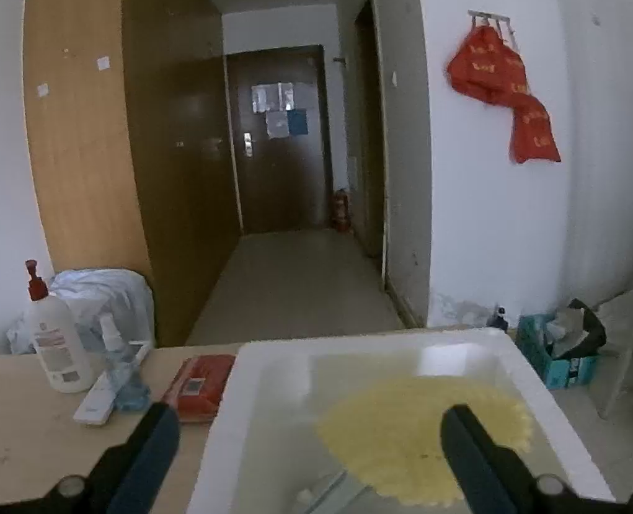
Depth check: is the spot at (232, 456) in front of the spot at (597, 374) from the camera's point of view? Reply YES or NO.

YES

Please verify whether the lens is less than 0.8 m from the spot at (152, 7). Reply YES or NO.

NO

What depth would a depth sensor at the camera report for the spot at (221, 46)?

3.45 m

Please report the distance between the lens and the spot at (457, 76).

1.29 m

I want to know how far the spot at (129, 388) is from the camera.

0.40 m

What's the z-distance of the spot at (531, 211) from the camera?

1.54 m

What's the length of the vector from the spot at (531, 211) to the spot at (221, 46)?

3.38 m

